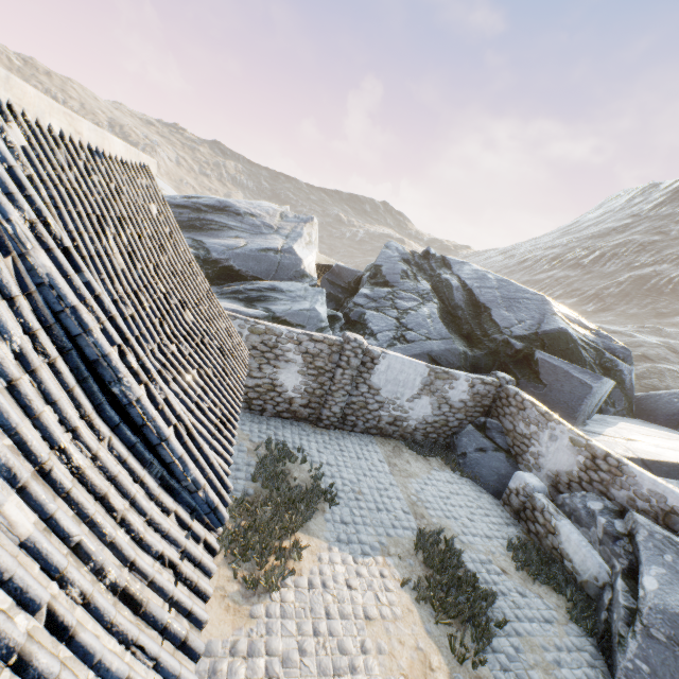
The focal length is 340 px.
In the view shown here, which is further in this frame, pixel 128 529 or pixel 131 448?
pixel 131 448

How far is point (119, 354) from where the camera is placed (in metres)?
2.61

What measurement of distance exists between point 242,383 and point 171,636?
12.9 ft

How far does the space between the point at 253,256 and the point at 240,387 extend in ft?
44.9

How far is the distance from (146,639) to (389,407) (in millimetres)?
10224

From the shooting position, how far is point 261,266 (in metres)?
18.1

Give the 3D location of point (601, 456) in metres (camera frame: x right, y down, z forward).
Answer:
(6.88, 3.09, 8.94)

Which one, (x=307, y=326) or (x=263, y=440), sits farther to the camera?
(x=307, y=326)

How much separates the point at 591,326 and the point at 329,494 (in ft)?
51.2

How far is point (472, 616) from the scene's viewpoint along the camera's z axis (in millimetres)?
6297

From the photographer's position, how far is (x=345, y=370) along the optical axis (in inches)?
423

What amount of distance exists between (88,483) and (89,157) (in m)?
3.66

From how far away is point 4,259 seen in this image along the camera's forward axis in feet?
6.75

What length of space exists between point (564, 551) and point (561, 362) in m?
7.19

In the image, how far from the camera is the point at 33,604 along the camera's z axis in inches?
55.7

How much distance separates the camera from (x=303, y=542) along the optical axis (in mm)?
6809

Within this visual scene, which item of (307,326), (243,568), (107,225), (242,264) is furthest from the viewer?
(242,264)

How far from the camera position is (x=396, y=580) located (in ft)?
21.8

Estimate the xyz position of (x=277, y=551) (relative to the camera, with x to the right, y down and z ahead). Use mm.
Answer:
(-1168, 3984, 6391)

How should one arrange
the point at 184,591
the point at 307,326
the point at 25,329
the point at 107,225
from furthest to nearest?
the point at 307,326, the point at 107,225, the point at 184,591, the point at 25,329

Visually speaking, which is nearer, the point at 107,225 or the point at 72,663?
the point at 72,663

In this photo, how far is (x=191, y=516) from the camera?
2.85 m

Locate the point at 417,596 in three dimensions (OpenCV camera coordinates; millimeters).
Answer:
(1462, 4822, 6363)
